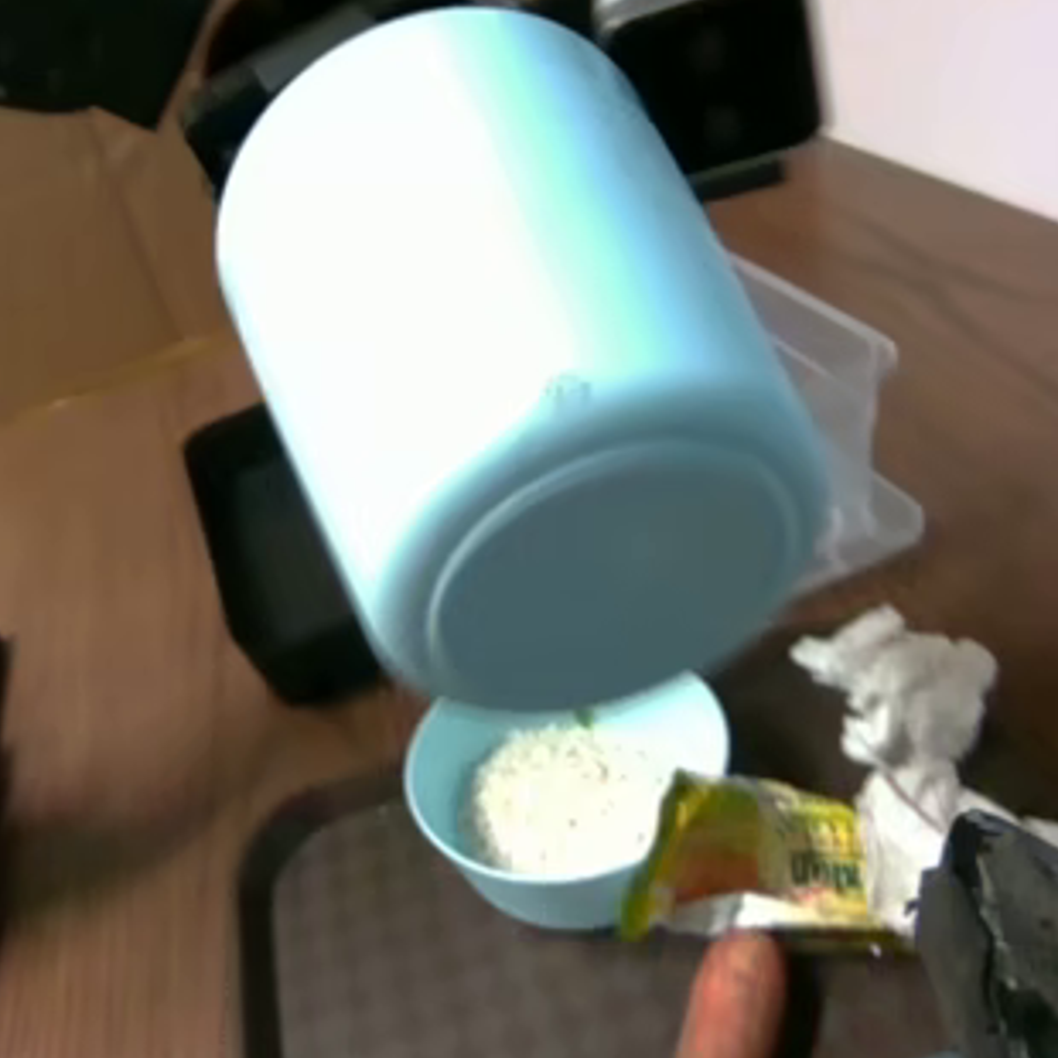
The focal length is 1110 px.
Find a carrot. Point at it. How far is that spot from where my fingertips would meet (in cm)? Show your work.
Where the fingertips would meet: pixel (362, 921), depth ≈ 9.5 cm
Carrot: pixel (735, 1008), depth ≈ 33.4 cm
Forward = object depth - fingertip depth = 33.4 - 9.5 = 23.9 cm
Right of the fingertips ≈ 11.2 cm
Down from the fingertips ≈ 11.5 cm
Distance = √(forward² + right² + down²) = √(23.9² + 11.2² + 11.5²) = 28.8 cm
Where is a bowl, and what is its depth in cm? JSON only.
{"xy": [660, 728], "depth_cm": 43.9}
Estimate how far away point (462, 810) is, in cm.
44.4
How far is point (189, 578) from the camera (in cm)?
68.2
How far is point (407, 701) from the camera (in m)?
0.532
